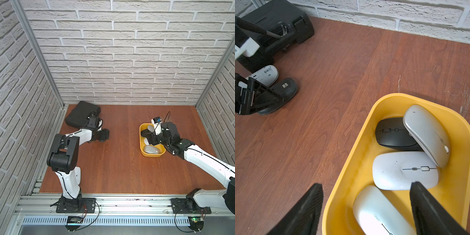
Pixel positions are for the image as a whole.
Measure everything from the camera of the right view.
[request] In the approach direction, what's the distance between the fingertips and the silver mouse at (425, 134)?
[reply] Approx. 11.4 cm.
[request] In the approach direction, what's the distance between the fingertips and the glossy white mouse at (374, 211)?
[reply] Approx. 5.7 cm.
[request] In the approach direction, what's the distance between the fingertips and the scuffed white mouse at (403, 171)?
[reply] Approx. 9.7 cm.
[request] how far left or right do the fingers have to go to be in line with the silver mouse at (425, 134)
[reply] Roughly 9.2 cm right for the silver mouse at (425, 134).
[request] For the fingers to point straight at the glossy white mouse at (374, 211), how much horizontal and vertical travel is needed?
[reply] Slide 1.1 cm right and 12.7 cm down.
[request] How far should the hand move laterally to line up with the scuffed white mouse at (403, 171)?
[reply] I'd say 6.0 cm right.
